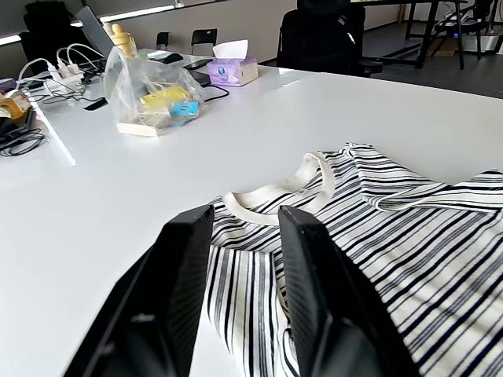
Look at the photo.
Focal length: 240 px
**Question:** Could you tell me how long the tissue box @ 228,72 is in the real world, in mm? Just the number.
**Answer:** 148

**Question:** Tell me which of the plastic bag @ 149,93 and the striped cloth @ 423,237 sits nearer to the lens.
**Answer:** striped cloth

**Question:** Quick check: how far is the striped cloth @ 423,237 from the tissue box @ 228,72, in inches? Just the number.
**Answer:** 26.1

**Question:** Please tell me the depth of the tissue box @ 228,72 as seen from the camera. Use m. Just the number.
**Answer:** 0.692

